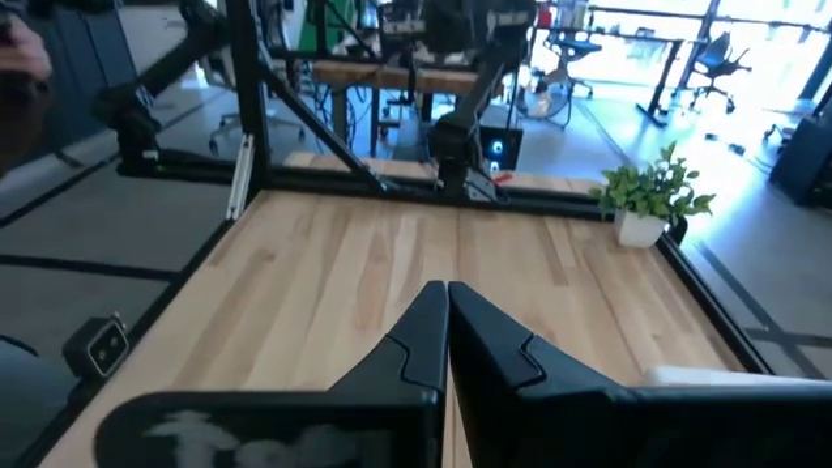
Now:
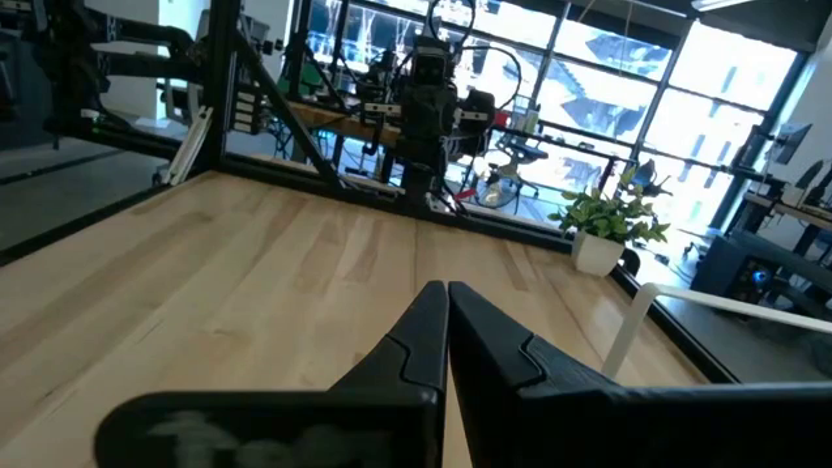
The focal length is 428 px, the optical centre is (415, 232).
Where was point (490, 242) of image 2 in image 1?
[530, 224]
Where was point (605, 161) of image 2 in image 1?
[668, 45]
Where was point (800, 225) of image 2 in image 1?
out of view
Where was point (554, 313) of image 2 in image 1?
[591, 308]
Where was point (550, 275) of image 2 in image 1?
[590, 254]
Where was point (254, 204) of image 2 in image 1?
[306, 226]
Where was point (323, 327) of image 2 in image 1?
hidden
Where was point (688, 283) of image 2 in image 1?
[767, 173]
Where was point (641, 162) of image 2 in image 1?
[713, 38]
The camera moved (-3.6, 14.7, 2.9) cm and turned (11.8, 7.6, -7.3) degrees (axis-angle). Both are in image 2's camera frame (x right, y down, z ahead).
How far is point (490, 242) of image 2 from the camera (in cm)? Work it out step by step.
In image 1: (530, 224)
Lens distortion: small
Corrected for the turn = (530, 224) rotated by (-11.8, -7.6, 7.3) degrees = (467, 323)
Disparity in y = 323 − 242 = 81 px
Pixels from centre = 323 − 232 = 91 px
Depth = (focal length × move down − pixels from centre × move ahead) / disparity = (428 × 14.7 − 91 × 2.9) / 81 = (6291.6 − 263.9) / 81 = 6027.7 / 81 = 74.4 cm
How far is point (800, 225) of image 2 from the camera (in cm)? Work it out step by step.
In image 1: out of view, so can't triangulate
Estimated depth ≈ 318.2 cm
